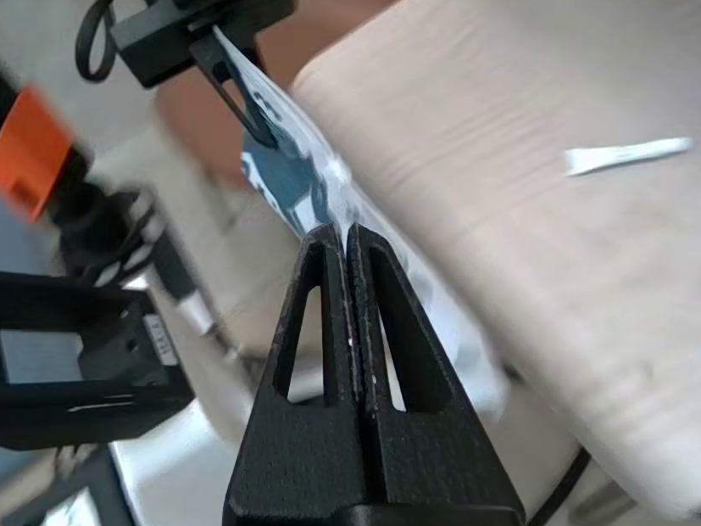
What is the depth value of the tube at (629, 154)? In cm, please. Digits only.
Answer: 41.9
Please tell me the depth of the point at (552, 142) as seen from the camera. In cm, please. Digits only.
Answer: 44.4
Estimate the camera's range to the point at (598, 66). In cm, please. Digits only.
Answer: 47.3
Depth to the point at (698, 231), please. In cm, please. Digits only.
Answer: 38.1
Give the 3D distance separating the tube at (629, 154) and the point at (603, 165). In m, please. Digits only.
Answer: 0.019
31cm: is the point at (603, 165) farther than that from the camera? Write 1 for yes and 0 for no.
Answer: 1
